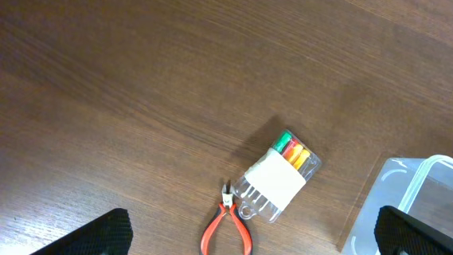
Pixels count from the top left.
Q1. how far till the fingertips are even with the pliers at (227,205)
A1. ~20.1 centimetres

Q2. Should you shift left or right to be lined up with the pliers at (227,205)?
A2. left

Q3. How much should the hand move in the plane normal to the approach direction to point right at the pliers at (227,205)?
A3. left 3.9 centimetres; down 17.6 centimetres

